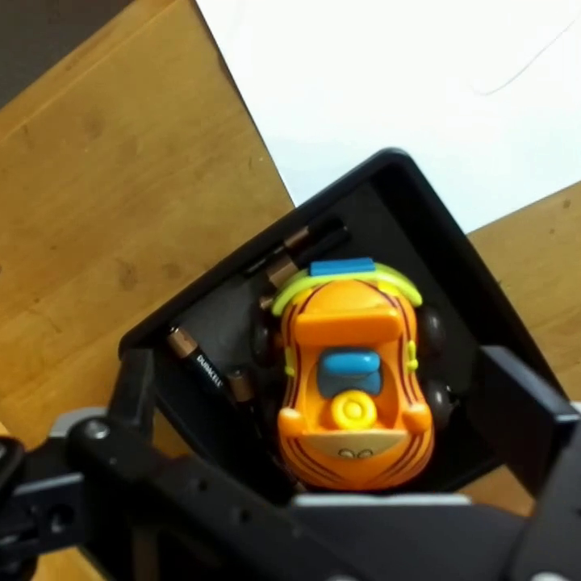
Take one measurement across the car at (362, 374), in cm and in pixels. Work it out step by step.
Real size ≈ 6.3 cm
Edge pixels: (286, 380), (417, 371)
Size in the image = √((417 - 286)² + (380 - 371)²) = 131 px
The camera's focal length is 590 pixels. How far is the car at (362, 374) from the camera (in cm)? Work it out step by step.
Depth = focal length × real size / size in the image = 590 × 6.3 / 131 = 28.4 cm
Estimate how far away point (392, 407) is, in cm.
28.6
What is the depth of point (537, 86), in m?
0.300
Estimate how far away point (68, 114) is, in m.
0.318
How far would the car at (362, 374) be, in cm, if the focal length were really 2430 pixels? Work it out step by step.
Depth = focal length × real size / size in the image = 2430 × 6.3 / 131 = 116.9 cm
